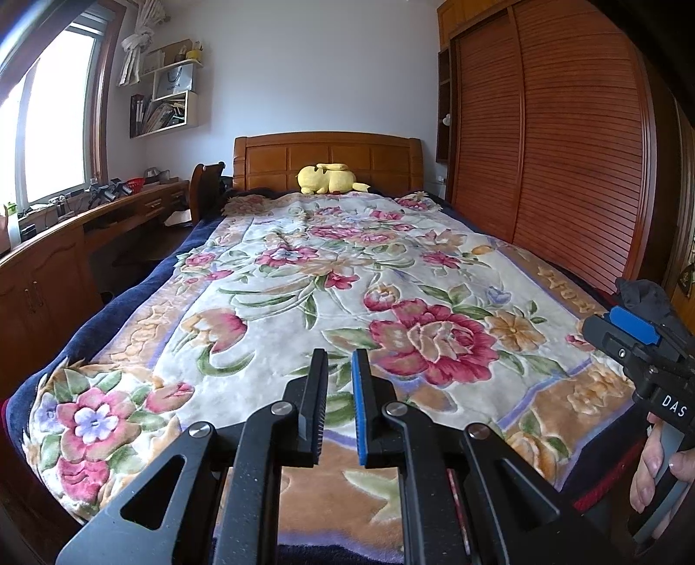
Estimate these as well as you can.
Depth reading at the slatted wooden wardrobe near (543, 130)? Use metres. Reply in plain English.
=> It's about 0.74 m away.
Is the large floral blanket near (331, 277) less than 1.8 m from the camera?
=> yep
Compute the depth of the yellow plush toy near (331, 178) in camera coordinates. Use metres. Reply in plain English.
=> It's 1.61 m away.
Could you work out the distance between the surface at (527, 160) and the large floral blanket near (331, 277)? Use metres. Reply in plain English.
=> Somewhere around 1.06 m.
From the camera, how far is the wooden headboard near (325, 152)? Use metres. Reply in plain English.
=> It's 1.75 m away.
